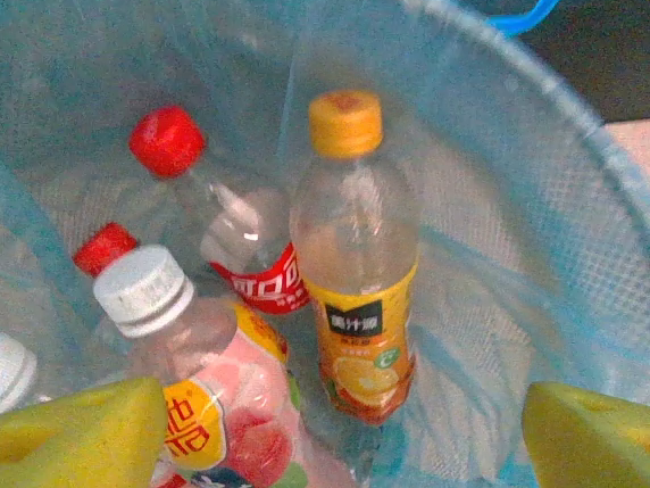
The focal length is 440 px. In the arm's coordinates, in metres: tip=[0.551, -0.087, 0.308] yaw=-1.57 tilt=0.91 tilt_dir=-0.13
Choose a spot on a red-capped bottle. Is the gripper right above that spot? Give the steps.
Red-capped bottle: at (236, 208)
Where the gripper would land: (300, 424)
Gap right in the picture ≈ -0.038 m
Gap up in the picture ≈ 0.103 m
Picture right, in the arm's axes = (cos(yaw), sin(yaw)) = (cos(-1.57), sin(-1.57)) = (0.001, -1.000)
Picture up, in the arm's axes = (-sin(yaw), cos(yaw)) = (1.000, 0.001)
Move = gap right × picture right + gap up × picture up = -0.038 × (0.001, -1.000) + 0.103 × (1.000, 0.001) = (0.103, 0.038) m
Goal = tip + move = (0.551, -0.087) + (0.103, 0.038) = (0.654, -0.049) m
Distance to move = √(0.103² + 0.038²) = 0.110 m
Lined up (within 0.02 m)? 0.110 ≥ 0.02, so no
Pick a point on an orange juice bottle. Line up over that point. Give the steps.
Orange juice bottle: at (355, 222)
Where the gripper would land: (300, 424)
Gap right in the picture ≈ 0.018 m
Gap up in the picture ≈ 0.082 m
Picture right, in the arm's axes = (cos(yaw), sin(yaw)) = (cos(-1.57), sin(-1.57)) = (0.001, -1.000)
Picture up, in the arm's axes = (-sin(yaw), cos(yaw)) = (1.000, 0.001)
Move = gap right × picture right + gap up × picture up = 0.018 × (0.001, -1.000) + 0.082 × (1.000, 0.001) = (0.082, -0.018) m
Goal = tip + move = (0.551, -0.087) + (0.082, -0.018) = (0.633, -0.105) m
Distance to move = √(0.082² + (-0.018)²) = 0.084 m
Lined up to begin with (within 0.02 m)? 0.084 ≥ 0.02, so no
